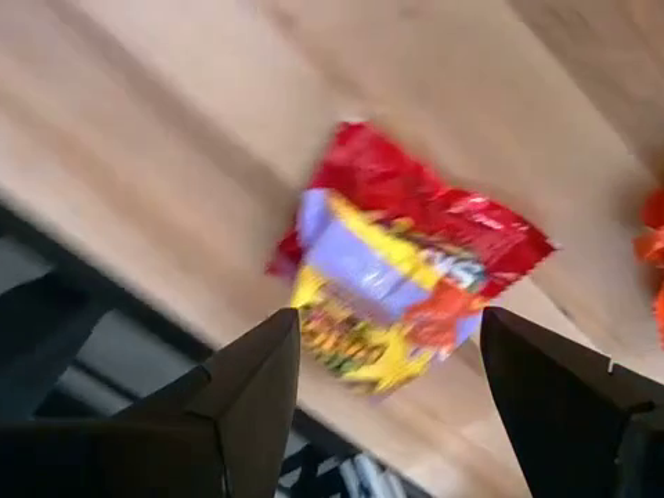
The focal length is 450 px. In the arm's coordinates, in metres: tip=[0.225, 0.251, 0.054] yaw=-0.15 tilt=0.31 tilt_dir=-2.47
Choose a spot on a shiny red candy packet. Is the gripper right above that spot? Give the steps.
Shiny red candy packet: pixel (486, 246)
Spot straight below the gripper: (415, 237)
Error right in the image ≈ 0.022 m
Error up in the image ≈ -0.007 m
Image right, in the arm's axes = (cos(yaw), sin(yaw)) = (cos(-0.15), sin(-0.15)) = (0.989, -0.149)
Image up, in the arm's axes = (-sin(yaw), cos(yaw)) = (0.149, 0.989)
Move = error right × image right + error up × image up = 0.022 × (0.989, -0.149) + (-0.007) × (0.149, 0.989) = (0.021, -0.010) m
Goal = tip + move = (0.225, 0.251) + (0.021, -0.010) = (0.246, 0.241) m
Distance to move = √(0.021² + (-0.010)²) = 0.023 m
Lined up (within 0.02 m)? 0.023 ≥ 0.02, so no
